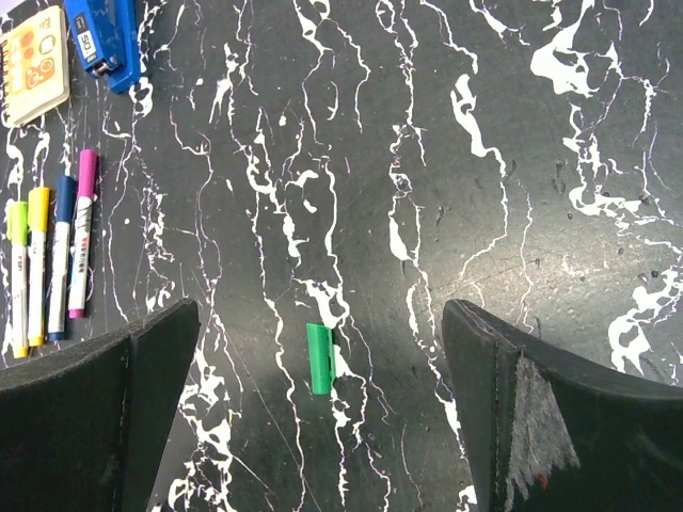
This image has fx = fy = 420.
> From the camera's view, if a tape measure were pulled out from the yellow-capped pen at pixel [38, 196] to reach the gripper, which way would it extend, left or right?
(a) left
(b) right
b
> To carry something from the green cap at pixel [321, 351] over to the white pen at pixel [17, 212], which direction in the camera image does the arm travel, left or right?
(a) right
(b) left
b
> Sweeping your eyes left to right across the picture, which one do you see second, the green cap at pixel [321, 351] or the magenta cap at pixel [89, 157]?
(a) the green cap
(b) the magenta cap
a
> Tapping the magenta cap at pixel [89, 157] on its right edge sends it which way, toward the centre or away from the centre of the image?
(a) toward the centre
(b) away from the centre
b
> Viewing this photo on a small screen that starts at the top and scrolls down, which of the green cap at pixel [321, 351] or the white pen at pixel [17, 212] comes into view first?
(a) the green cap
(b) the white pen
b
